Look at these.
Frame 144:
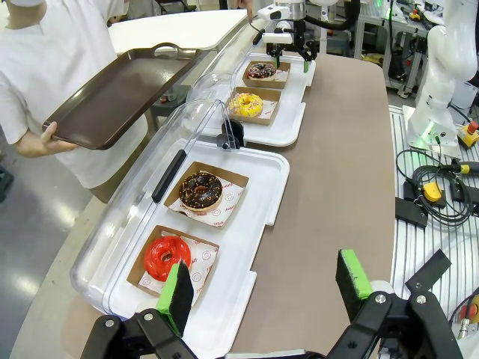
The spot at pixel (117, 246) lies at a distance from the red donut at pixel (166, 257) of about 5.9 in.
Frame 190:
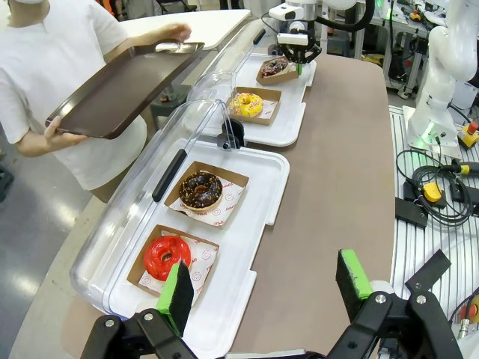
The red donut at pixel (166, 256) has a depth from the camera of 18.9 in.
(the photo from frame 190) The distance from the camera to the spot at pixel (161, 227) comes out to 20.5 in.
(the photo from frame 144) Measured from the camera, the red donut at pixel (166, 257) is 18.8 in away.
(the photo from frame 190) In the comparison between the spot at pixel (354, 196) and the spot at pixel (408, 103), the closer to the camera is the spot at pixel (354, 196).
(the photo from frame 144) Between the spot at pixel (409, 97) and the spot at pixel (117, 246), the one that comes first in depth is the spot at pixel (117, 246).
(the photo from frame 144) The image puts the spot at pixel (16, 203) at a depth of 72.1 in.
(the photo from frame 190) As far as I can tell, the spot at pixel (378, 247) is 18.9 in from the camera.
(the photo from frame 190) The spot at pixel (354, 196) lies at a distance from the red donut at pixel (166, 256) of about 16.1 in.
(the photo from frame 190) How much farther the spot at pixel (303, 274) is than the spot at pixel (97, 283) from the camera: 6.0 in.
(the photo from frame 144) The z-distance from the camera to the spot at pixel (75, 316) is 17.5 in.
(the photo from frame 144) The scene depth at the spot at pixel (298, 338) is 15.8 in.
